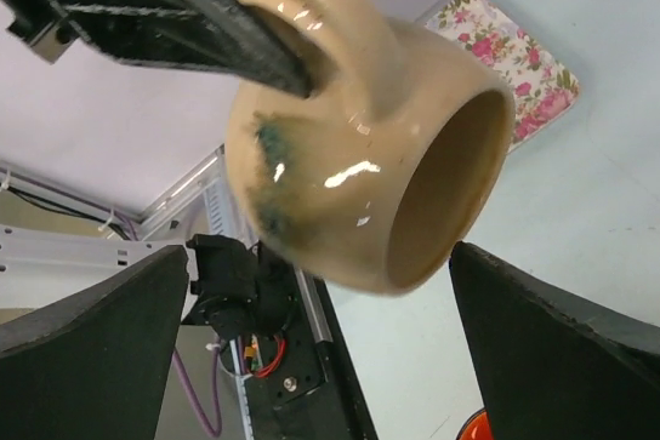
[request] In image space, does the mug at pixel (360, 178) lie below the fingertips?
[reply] no
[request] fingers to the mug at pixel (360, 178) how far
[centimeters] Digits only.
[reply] 3.0
